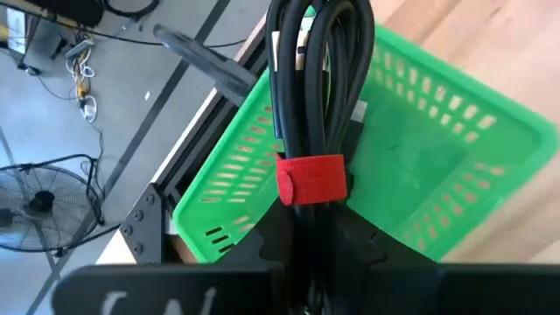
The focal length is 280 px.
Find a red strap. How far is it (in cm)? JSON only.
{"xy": [312, 180], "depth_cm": 8.1}
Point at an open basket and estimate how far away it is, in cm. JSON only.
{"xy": [437, 166], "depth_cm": 15.2}
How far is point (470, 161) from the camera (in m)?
0.14
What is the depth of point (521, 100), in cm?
13.9
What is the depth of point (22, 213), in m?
1.42
